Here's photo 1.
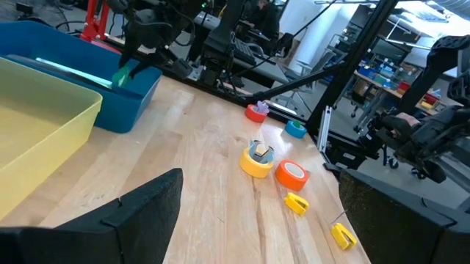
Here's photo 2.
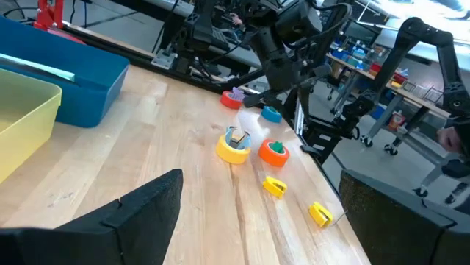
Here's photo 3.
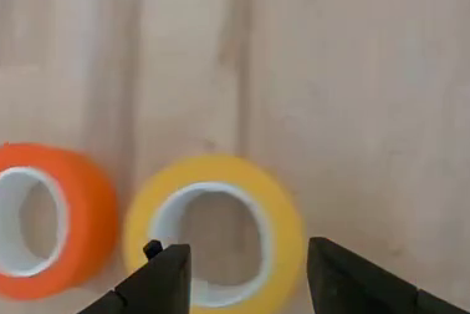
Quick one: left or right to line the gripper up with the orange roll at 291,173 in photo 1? Right.
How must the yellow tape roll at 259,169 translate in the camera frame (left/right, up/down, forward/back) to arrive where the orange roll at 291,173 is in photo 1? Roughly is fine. Right by 63 mm, then down by 10 mm, then forward by 19 mm.
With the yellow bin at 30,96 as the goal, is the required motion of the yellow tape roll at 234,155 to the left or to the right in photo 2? Left.
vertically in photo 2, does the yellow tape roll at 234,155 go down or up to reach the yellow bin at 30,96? Up.
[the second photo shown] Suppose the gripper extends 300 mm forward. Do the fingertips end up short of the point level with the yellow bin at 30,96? Nope.
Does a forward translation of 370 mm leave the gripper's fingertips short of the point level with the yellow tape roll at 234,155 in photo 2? Nope.
